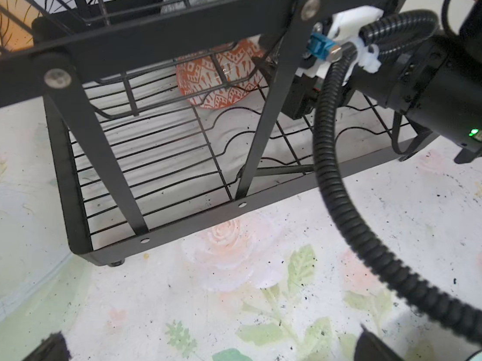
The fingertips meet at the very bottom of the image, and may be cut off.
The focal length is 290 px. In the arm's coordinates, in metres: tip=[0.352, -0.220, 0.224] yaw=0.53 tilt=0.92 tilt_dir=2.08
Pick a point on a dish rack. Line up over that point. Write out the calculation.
Dish rack: pixel (164, 167)
Where the gripper would land: (203, 342)
Gap right in the picture ~ -0.048 m
Gap up in the picture ~ 0.174 m
Picture right, in the arm's axes = (cos(yaw), sin(yaw)) = (cos(0.53), sin(0.53)) = (0.863, 0.506)
Picture up, in the arm's axes = (-sin(yaw), cos(yaw)) = (-0.506, 0.863)
Move = gap right * picture right + gap up * picture up = -0.048 * (0.863, 0.506) + 0.174 * (-0.506, 0.863) = (-0.129, 0.126) m
Goal = tip + move = (0.352, -0.220) + (-0.129, 0.126) = (0.223, -0.094) m
Length of the move = sqrt((-0.129)**2 + 0.126**2) = 0.180 m
Lined up before moving (within 0.02 m)? 0.180 >= 0.02, so no
